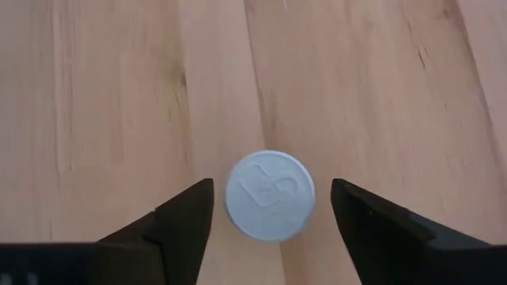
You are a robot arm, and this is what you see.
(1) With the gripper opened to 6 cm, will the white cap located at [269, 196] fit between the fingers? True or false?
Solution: True
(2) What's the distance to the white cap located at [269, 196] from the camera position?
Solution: Its depth is about 9.2 cm.
